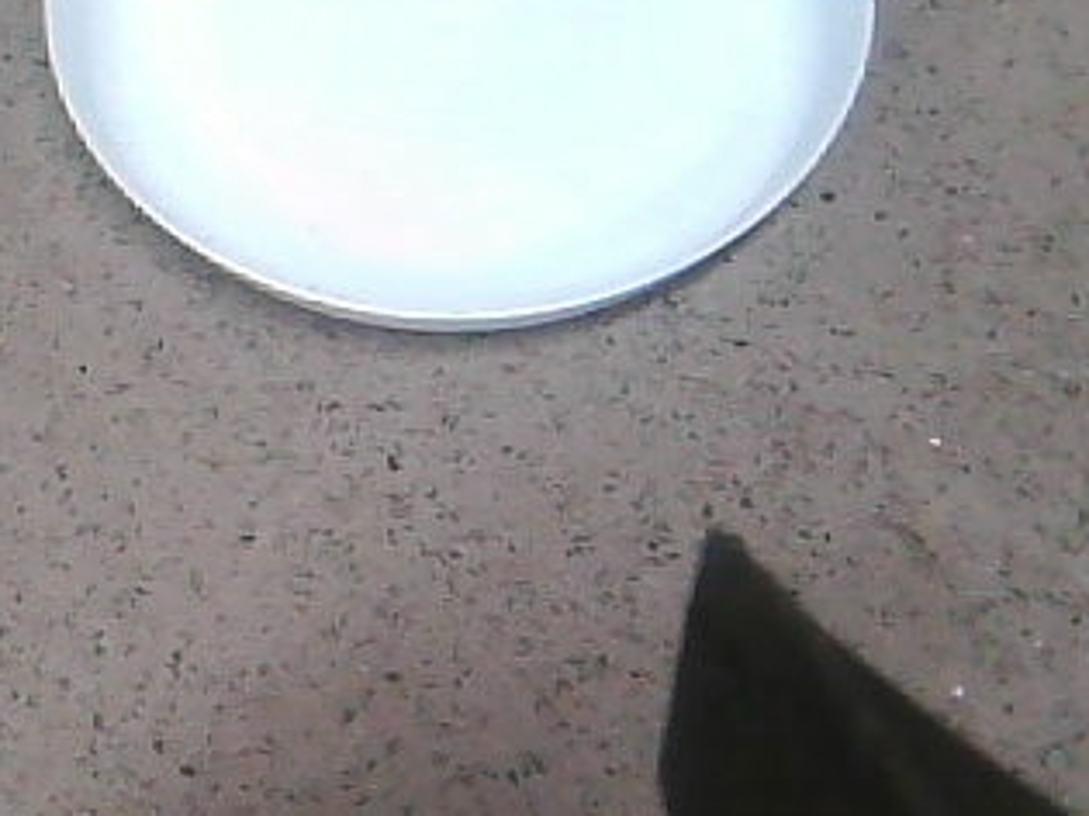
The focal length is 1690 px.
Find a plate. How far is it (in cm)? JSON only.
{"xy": [458, 1], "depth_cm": 39.5}
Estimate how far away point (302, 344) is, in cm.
35.4
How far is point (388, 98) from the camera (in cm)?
38.2
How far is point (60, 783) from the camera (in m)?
0.311
